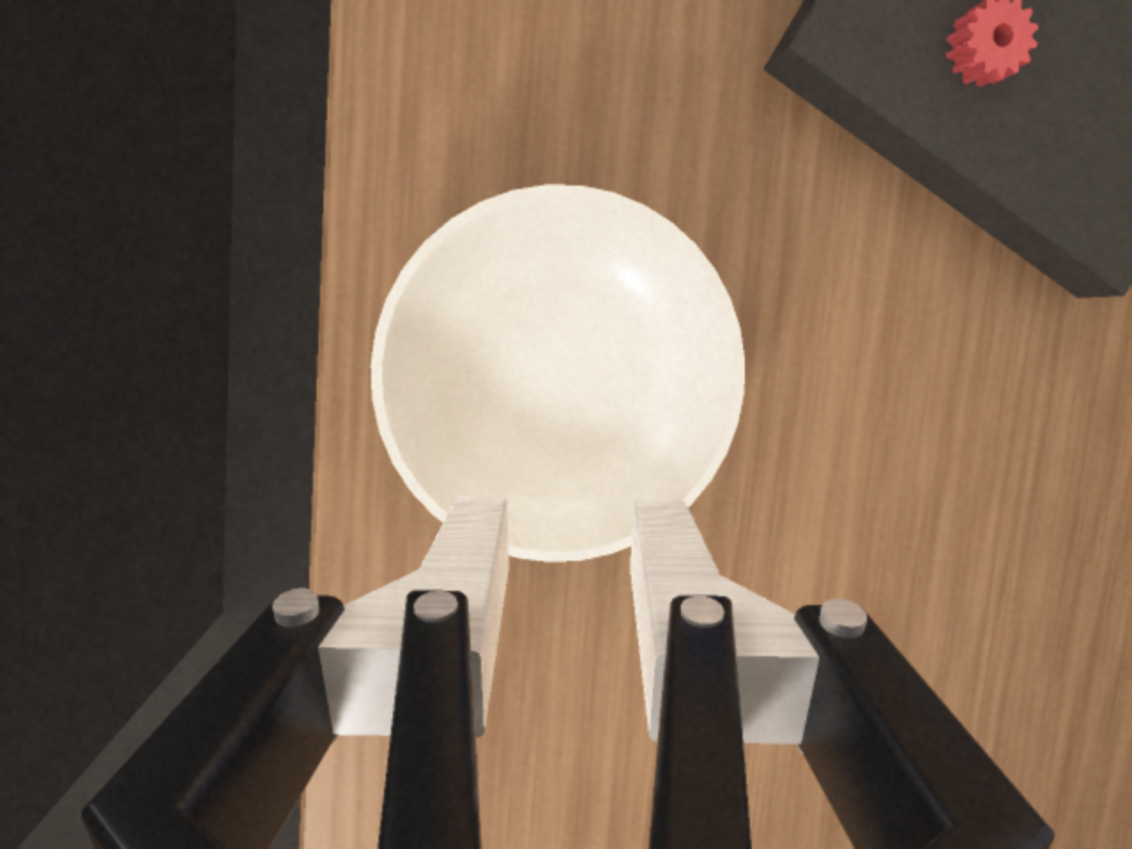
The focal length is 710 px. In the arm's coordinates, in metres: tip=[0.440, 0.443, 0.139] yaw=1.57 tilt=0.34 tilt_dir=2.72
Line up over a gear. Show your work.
Gear: at (991, 41)
Going straight down, the gripper lands at: (514, 421)
Offset right in the image ≈ 0.141 m
Offset up in the image ≈ 0.118 m
Image right, in the arm's axes = (cos(yaw), sin(yaw)) = (cos(1.57), sin(1.57)) = (0.001, 1.000)
Image up, in the arm's axes = (-sin(yaw), cos(yaw)) = (-1.000, 0.001)
Move = offset right · image right + offset up · image up = 0.141 · (0.001, 1.000) + 0.118 · (-1.000, 0.001) = (-0.118, 0.141) m
Target = tip + move = (0.440, 0.443) + (-0.118, 0.141) = (0.322, 0.584) m
Length of the move = √((-0.118)² + 0.141²) = 0.184 m
Lined up already (within 0.02 m)? 0.184 ≥ 0.02, so no
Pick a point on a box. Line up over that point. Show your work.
Box: at (991, 138)
Going straight down, the gripper lands at: (514, 421)
Offset right in the image ≈ 0.151 m
Offset up in the image ≈ 0.093 m
Image right, in the arm's axes = (cos(yaw), sin(yaw)) = (cos(1.57), sin(1.57)) = (0.001, 1.000)
Image up, in the arm's axes = (-sin(yaw), cos(yaw)) = (-1.000, 0.001)
Move = offset right · image right + offset up · image up = 0.151 · (0.001, 1.000) + 0.093 · (-1.000, 0.001) = (-0.093, 0.151) m
Target = tip + move = (0.440, 0.443) + (-0.093, 0.151) = (0.347, 0.594) m
Length of the move = √((-0.093)² + 0.151²) = 0.177 m
Lined up already (within 0.02 m)? 0.177 ≥ 0.02, so no
